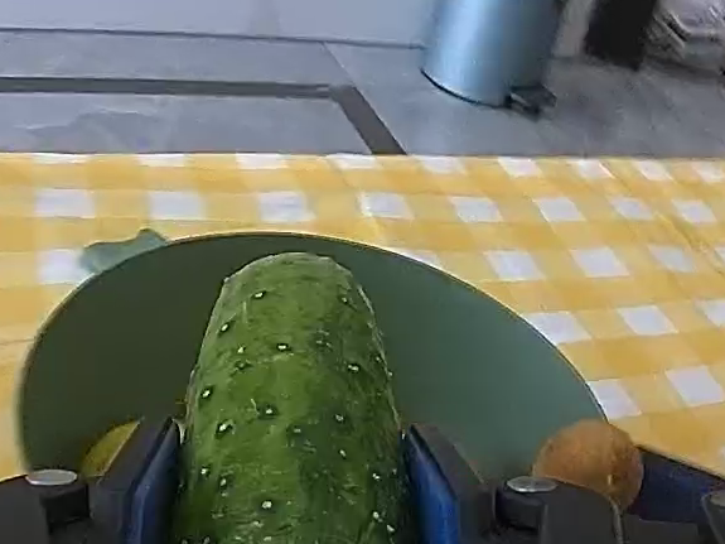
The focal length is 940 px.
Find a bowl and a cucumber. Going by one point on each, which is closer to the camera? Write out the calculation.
Bowl: pixel (462, 335), depth ~ 36.0 cm
Cucumber: pixel (291, 486), depth ~ 11.8 cm
Compare the depths: 11.8 < 36.0
Closer to the camera: cucumber
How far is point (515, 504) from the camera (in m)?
0.103
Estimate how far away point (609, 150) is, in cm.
169.9
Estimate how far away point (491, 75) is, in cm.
171.3
